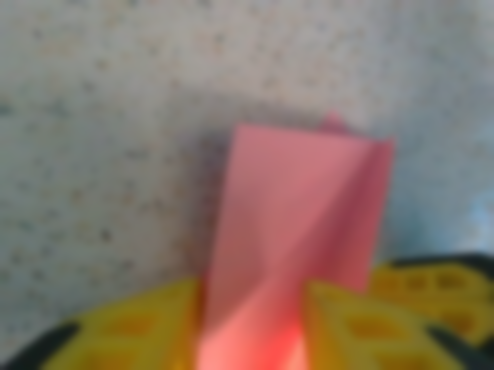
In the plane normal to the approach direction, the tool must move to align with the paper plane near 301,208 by 2 centimeters right and 1 centimeter up.
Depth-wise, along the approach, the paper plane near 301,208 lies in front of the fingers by 3 centimeters.
